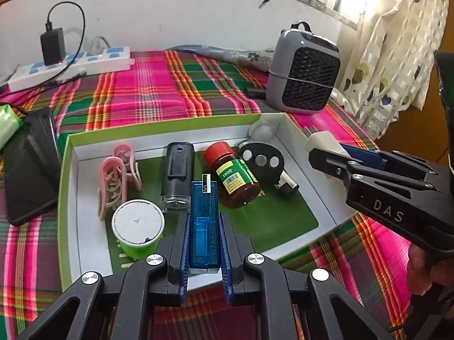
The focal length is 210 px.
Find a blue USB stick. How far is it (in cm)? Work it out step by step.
Location: (204, 222)
Edges: (190, 222), (219, 222)
Span in pixels = 219 - 190 = 29 px
Physical span ≈ 1.6 cm
Depth = focal length * physical span / span in pixels = 210 * 1.6 / 29 = 11.6 cm
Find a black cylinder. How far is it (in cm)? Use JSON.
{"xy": [177, 174], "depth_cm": 16.9}
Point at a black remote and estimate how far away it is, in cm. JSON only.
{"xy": [262, 161], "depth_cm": 18.5}
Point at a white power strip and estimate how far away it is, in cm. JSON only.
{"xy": [72, 67], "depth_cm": 29.3}
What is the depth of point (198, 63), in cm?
40.0
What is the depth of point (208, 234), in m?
0.107
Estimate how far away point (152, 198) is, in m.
0.175
